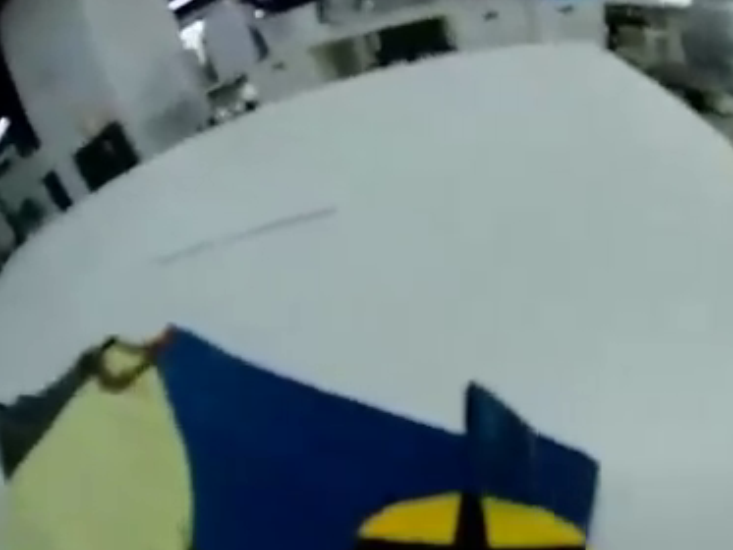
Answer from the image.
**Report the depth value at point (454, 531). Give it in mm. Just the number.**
84

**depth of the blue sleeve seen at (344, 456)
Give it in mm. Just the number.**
212

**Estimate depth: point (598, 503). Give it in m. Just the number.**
0.144

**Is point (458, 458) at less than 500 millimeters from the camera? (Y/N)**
Y.

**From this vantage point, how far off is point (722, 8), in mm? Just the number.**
1227

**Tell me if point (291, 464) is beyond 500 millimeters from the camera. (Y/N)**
N.

